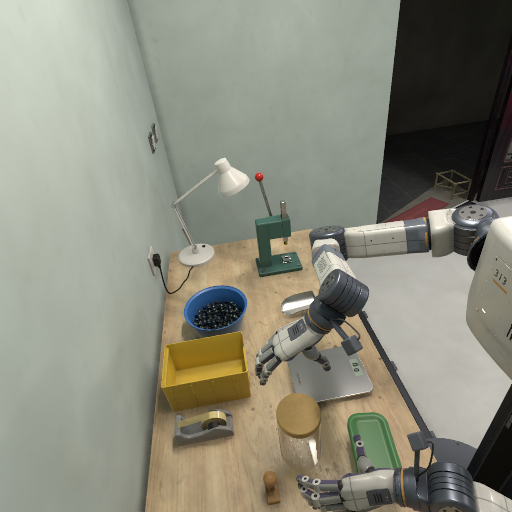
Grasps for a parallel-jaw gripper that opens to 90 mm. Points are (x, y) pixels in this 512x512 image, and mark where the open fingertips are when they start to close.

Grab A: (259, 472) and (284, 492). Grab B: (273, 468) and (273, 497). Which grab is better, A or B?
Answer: A

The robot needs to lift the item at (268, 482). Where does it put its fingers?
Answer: [[260, 485], [282, 480]]

